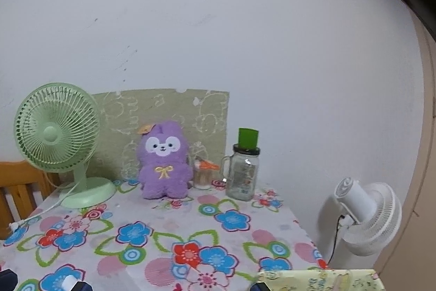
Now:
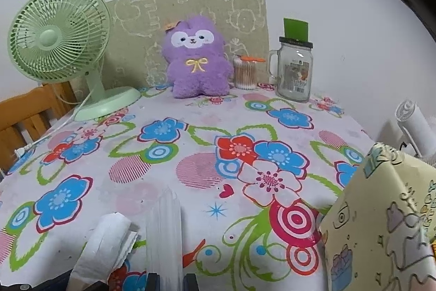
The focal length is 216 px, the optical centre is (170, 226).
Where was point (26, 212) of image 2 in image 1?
[32, 287]
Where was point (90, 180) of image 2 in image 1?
[83, 272]
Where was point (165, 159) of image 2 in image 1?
[137, 262]
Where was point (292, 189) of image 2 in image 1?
[222, 285]
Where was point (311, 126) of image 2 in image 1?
[247, 228]
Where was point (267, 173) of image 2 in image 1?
[206, 274]
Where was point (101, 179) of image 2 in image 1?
[91, 272]
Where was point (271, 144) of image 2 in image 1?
[212, 249]
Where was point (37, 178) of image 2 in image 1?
[36, 259]
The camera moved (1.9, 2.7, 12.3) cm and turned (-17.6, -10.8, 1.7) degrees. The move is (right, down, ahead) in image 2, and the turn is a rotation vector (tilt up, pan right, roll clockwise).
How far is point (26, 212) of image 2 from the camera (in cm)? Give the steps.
Same point in image 1: (32, 287)
Lens distortion: too large to triangulate
Depth by eye ≈ 24.2 cm
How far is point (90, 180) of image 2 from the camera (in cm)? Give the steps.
Same point in image 1: (83, 272)
Lens distortion: too large to triangulate
Depth by eye ≈ 25.2 cm
